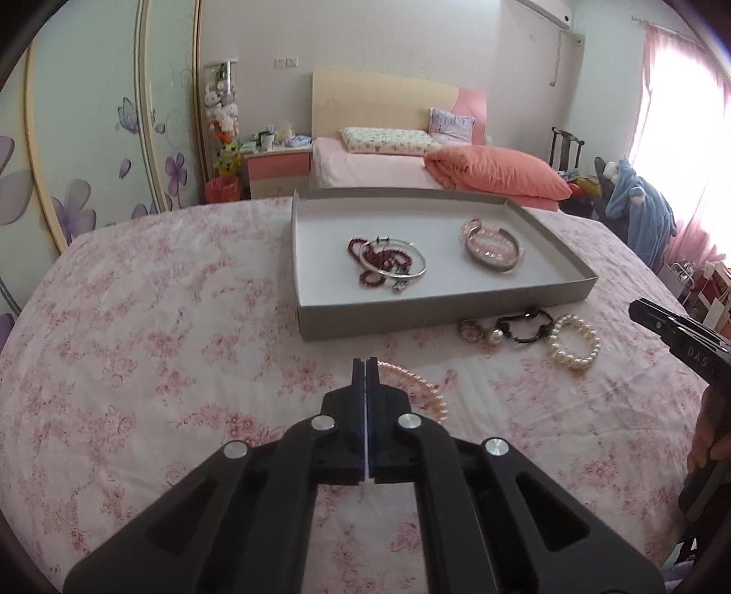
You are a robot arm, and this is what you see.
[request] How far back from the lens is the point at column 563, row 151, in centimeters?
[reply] 187
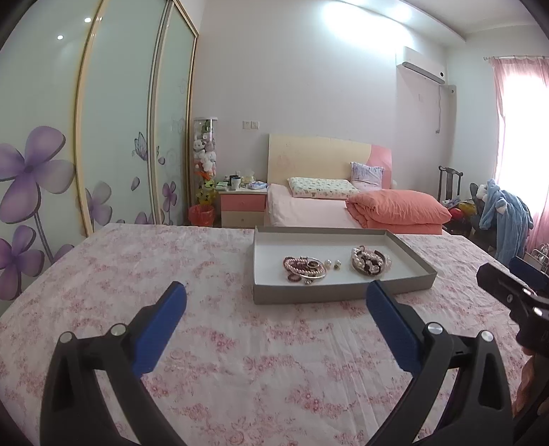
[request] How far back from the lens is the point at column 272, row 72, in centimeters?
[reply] 198
